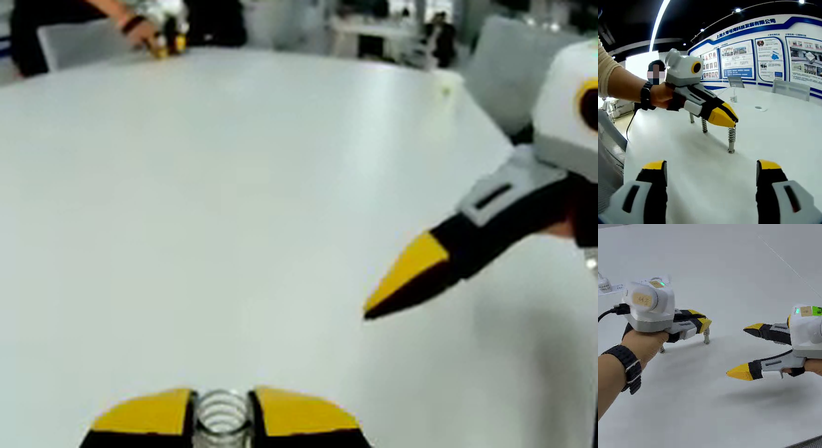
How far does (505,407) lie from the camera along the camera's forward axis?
212 mm

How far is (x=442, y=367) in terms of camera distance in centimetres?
24.0

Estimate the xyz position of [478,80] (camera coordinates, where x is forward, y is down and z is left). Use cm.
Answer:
(128.5, -46.7, -63.4)

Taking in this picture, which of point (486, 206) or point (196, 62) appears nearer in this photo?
point (486, 206)

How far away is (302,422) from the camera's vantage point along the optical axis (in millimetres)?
88

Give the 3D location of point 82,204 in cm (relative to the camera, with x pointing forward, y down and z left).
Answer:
(36.6, -1.7, 20.8)

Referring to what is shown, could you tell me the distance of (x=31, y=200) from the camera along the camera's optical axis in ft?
1.178

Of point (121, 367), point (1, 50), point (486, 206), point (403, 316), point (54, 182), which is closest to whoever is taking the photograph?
point (486, 206)

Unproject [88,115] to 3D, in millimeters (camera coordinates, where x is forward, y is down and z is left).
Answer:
(634, -185, 357)

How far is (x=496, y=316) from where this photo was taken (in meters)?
0.285

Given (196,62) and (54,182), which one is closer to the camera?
(54,182)

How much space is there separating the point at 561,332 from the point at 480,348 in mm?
83

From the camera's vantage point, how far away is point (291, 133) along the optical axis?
0.607 m

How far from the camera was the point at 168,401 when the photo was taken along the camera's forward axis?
9.4 centimetres

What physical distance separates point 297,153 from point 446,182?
7.73 inches

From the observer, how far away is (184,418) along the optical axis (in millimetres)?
87

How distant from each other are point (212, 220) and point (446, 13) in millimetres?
5978

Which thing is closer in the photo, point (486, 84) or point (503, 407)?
point (503, 407)

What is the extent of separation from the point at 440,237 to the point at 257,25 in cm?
222.2

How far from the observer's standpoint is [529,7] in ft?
15.648

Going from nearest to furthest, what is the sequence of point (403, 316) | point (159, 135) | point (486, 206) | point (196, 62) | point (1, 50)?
1. point (486, 206)
2. point (403, 316)
3. point (159, 135)
4. point (196, 62)
5. point (1, 50)

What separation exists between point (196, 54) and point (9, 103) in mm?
789

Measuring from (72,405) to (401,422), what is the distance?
0.569 feet
